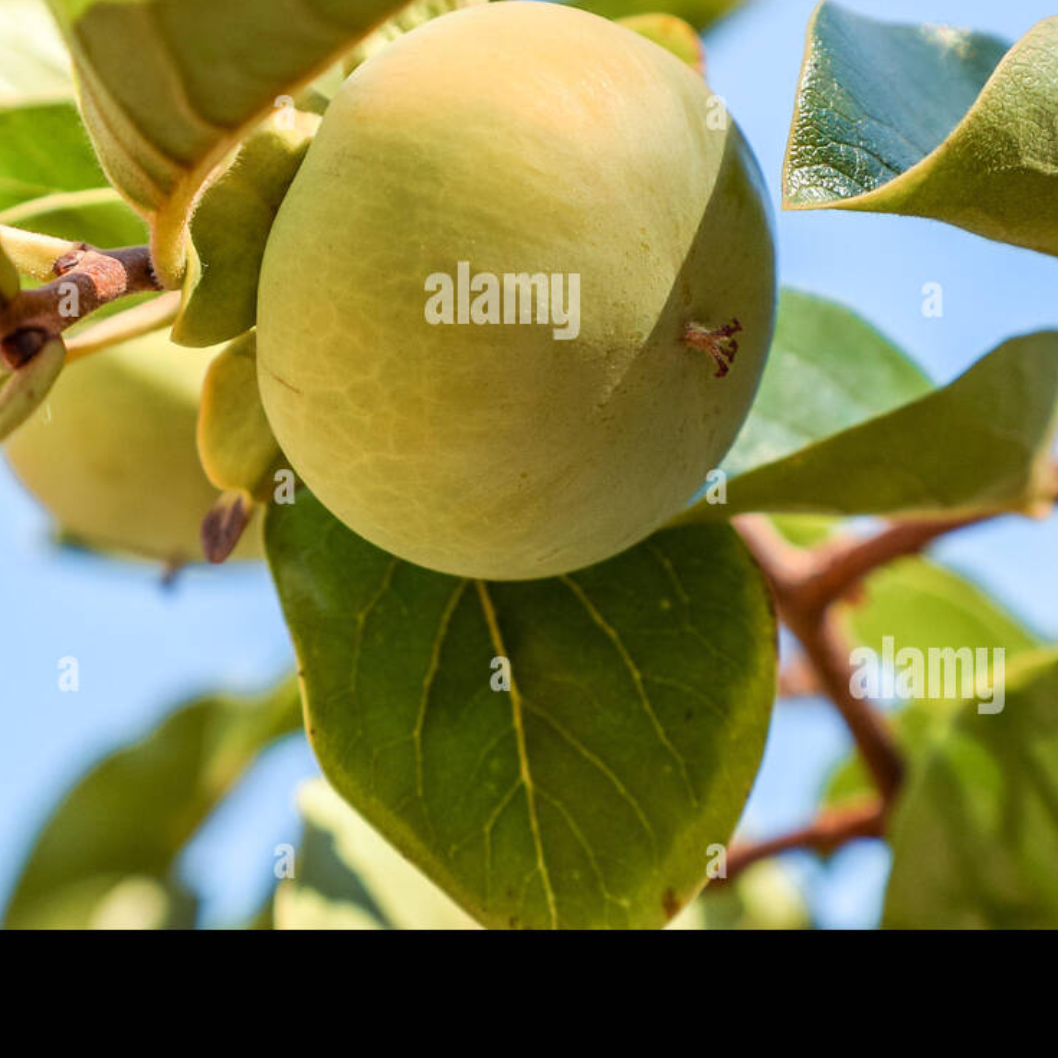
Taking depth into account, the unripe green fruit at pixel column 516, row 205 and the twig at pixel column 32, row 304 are two inches apart.
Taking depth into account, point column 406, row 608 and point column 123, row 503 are four inches apart.
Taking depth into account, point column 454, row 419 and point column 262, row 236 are one inch apart.
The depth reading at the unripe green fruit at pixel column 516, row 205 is eight inches.
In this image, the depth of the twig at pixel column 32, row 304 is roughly nine inches.
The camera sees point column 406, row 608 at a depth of eleven inches.
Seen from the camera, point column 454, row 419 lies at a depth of nine inches.
